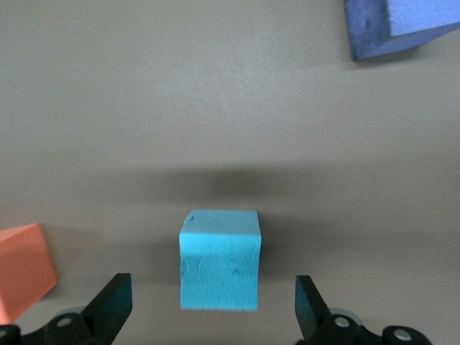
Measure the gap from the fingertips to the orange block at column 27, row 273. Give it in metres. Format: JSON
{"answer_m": 0.178}
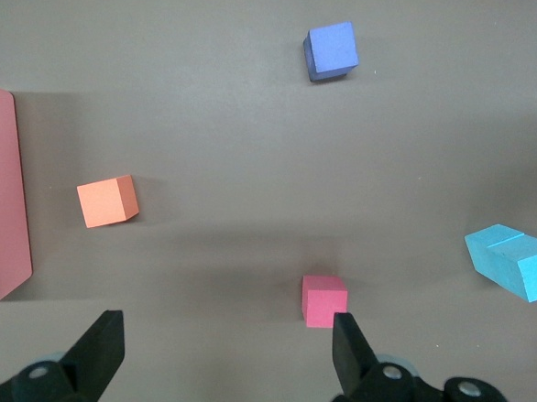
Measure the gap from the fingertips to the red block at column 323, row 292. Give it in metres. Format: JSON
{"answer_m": 0.386}
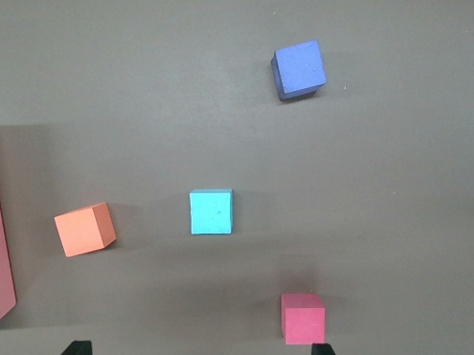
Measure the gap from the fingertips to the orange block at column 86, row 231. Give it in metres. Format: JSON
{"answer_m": 0.422}
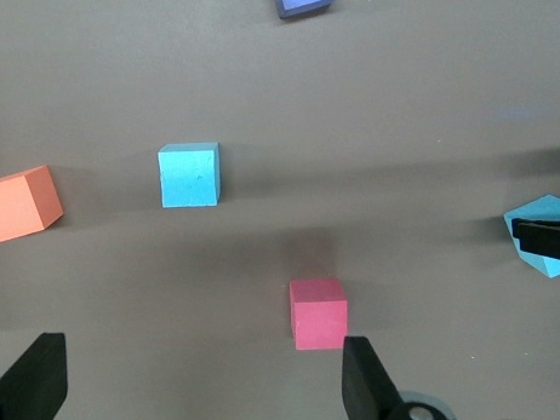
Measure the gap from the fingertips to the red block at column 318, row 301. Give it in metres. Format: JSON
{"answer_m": 0.379}
